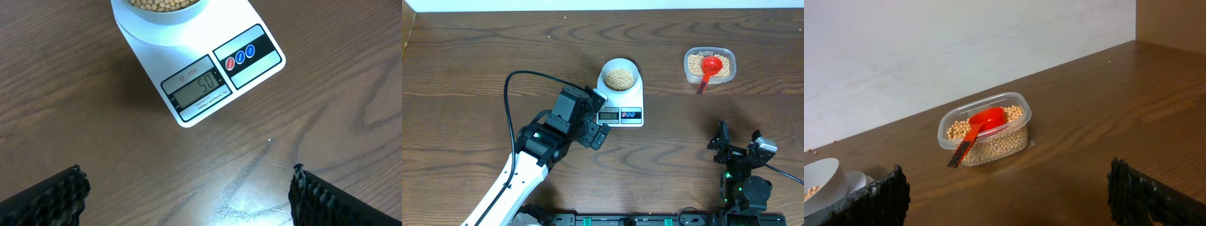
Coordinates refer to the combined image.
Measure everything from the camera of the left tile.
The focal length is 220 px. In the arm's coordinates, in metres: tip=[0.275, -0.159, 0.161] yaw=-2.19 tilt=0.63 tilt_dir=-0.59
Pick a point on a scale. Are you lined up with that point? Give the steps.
Scale: at (195, 65)
Where the gripper would land if lowered vertically: (192, 158)
Error right in the picture ≈ 0.002 m
Error up in the picture ≈ 0.109 m
Picture right, in the arm's axes = (cos(yaw), sin(yaw)) = (cos(-2.19), sin(-2.19)) = (-0.580, -0.814)
Picture up, in the arm's axes = (-sin(yaw), cos(yaw)) = (0.814, -0.580)
Move = error right × picture right + error up × picture up = 0.002 × (-0.580, -0.814) + 0.109 × (0.814, -0.580) = (0.088, -0.065) m
New position = tip + move = (0.275, -0.159) + (0.088, -0.065) = (0.363, -0.224) m
Distance to move = √(0.088² + (-0.065)²) = 0.109 m
Lined up (within 0.02 m)? 0.109 ≥ 0.02, so no
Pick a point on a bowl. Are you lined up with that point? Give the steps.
Bowl: at (164, 5)
Where the gripper would land if lowered vertically: (192, 158)
Error right in the picture ≈ -0.031 m
Error up in the picture ≈ 0.164 m
Picture right, in the arm's axes = (cos(yaw), sin(yaw)) = (cos(-2.19), sin(-2.19)) = (-0.580, -0.814)
Picture up, in the arm's axes = (-sin(yaw), cos(yaw)) = (0.814, -0.580)
Move = error right × picture right + error up × picture up = -0.031 × (-0.580, -0.814) + 0.164 × (0.814, -0.580) = (0.151, -0.070) m
New position = tip + move = (0.275, -0.159) + (0.151, -0.070) = (0.426, -0.229) m
Distance to move = √(0.151² + (-0.070)²) = 0.166 m
Lined up (within 0.02 m)? 0.166 ≥ 0.02, so no
